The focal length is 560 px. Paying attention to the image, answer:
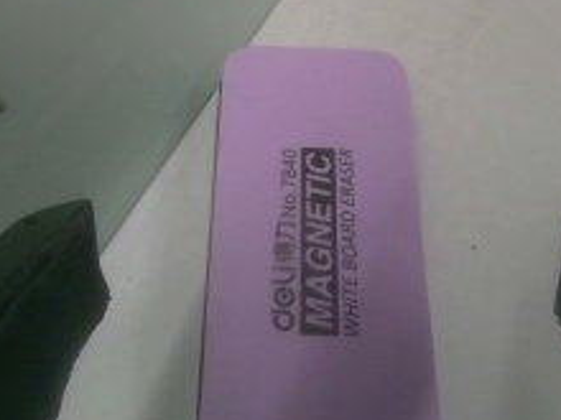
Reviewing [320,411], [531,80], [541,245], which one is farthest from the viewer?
[531,80]

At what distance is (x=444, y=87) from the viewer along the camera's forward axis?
0.599ft

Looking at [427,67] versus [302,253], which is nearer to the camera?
[302,253]

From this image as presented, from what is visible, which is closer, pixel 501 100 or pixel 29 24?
pixel 29 24

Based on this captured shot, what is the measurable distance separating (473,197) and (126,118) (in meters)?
0.104

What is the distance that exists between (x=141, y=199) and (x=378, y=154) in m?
0.070

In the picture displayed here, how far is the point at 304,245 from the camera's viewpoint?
131 mm

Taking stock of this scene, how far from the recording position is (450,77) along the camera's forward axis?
0.184 m

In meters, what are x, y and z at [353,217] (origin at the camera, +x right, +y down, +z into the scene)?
(0.017, 0.002, 0.134)

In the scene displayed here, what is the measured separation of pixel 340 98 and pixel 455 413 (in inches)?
3.44

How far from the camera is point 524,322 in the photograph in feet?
0.506

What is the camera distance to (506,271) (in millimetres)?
159

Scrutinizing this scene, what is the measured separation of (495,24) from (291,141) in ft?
0.336

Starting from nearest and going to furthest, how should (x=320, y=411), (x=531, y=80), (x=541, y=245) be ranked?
(x=320, y=411), (x=541, y=245), (x=531, y=80)

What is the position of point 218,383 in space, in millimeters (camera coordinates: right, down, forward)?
(-13, 37, 118)

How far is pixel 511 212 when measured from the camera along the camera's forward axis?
16.7 cm

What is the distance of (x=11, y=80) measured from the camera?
0.118m

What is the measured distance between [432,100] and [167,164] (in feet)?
0.288

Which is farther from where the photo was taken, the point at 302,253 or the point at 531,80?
the point at 531,80

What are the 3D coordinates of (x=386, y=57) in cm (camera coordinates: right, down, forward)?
(2.9, -4.3, 15.3)

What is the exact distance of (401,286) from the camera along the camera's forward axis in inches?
5.03

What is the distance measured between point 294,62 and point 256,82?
0.012 metres

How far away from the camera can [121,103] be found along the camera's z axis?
0.146 m
